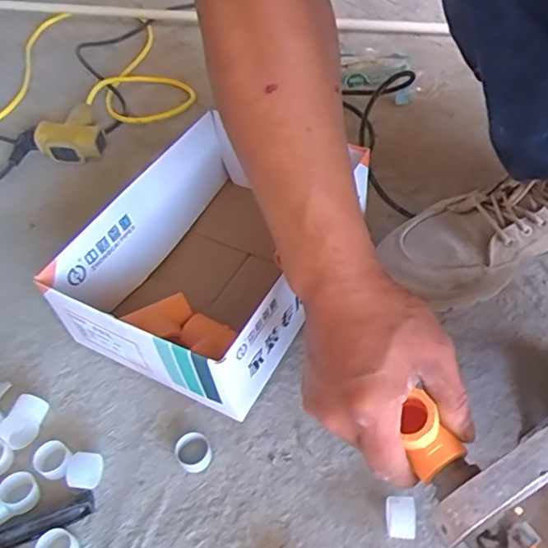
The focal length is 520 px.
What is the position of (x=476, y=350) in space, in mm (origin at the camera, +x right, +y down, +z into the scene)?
(188, 71, 487)

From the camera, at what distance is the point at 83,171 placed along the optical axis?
2.292ft

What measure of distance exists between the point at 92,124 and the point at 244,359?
464 mm

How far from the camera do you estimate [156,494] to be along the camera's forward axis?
421 millimetres

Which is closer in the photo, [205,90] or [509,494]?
[509,494]

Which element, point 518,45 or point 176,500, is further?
point 176,500

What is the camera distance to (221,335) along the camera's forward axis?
47.1cm

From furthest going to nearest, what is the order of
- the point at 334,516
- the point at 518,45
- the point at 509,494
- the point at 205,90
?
1. the point at 205,90
2. the point at 334,516
3. the point at 518,45
4. the point at 509,494

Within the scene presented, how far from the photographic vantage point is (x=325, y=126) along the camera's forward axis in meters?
0.32

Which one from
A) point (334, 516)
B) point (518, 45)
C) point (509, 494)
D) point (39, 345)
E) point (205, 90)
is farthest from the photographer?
point (205, 90)

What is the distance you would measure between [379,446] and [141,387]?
26.0 centimetres

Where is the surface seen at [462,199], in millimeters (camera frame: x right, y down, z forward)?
(192, -76, 532)

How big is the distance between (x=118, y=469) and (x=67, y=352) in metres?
0.14

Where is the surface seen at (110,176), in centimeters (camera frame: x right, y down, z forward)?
(-21.4, -12.8, 68.4)

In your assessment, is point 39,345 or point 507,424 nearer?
point 507,424

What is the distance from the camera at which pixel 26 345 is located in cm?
52.1

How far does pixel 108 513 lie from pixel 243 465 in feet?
0.37

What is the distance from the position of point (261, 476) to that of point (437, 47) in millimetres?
730

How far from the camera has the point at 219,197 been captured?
63.5 cm

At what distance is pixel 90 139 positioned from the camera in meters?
0.70

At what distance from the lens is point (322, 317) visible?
0.32 meters

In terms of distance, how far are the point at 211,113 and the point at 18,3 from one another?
26.02 inches

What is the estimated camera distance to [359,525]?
15.63 inches
